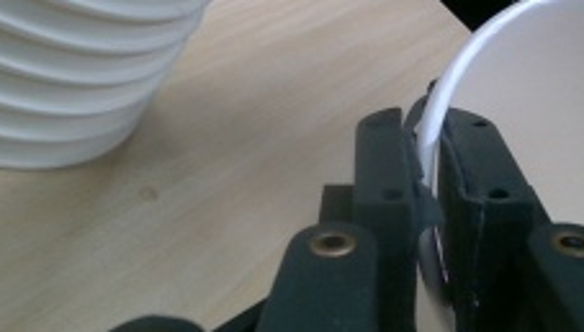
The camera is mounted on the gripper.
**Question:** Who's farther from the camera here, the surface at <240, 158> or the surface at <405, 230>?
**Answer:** The surface at <240, 158> is deeper.

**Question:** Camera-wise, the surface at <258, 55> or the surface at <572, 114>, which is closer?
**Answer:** The surface at <572, 114>, by the look of it.

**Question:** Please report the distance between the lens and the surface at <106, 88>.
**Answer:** 16.3 cm or so.

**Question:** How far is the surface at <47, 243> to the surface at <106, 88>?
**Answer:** Just about 4.5 cm.

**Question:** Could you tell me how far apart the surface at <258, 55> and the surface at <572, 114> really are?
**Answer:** My estimate is 17.2 cm.

